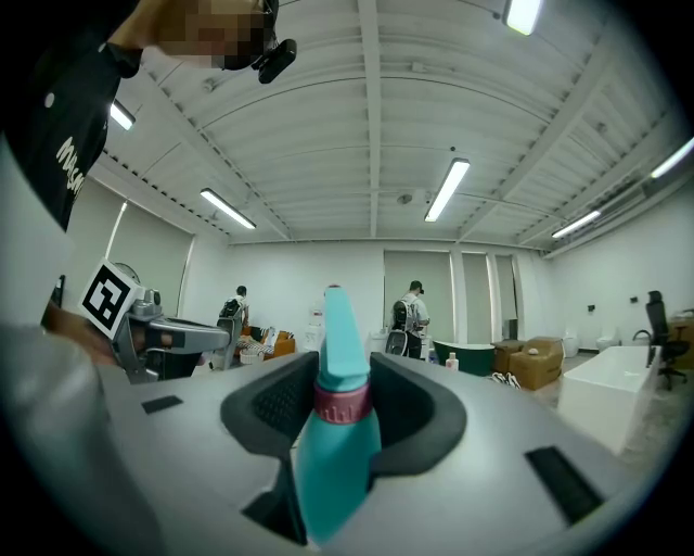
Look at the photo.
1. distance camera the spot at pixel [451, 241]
326 centimetres.
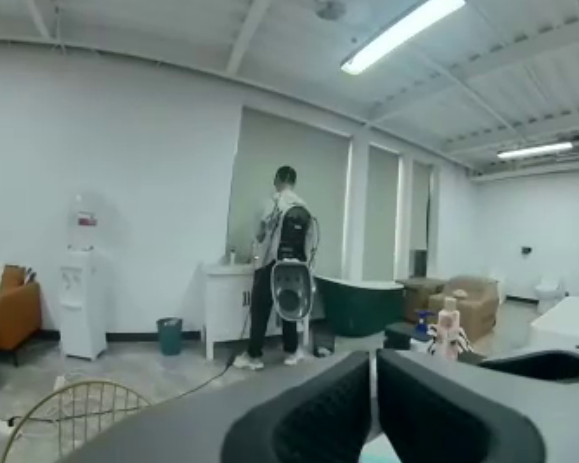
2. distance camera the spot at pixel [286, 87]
270 centimetres.
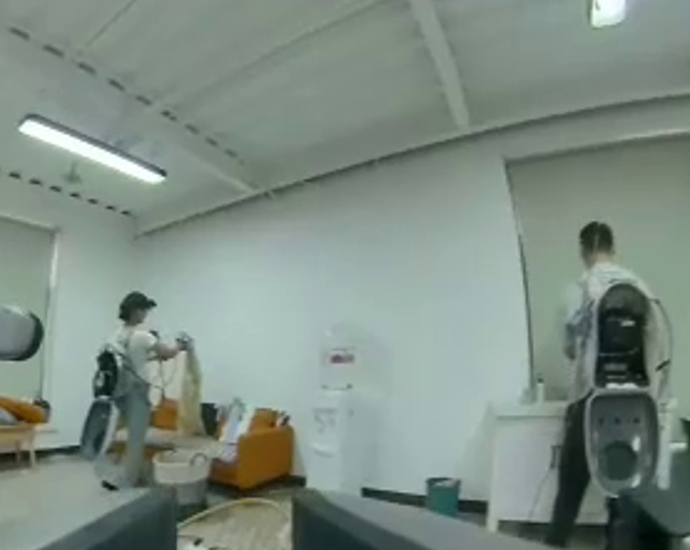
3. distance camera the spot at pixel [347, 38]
207 centimetres.
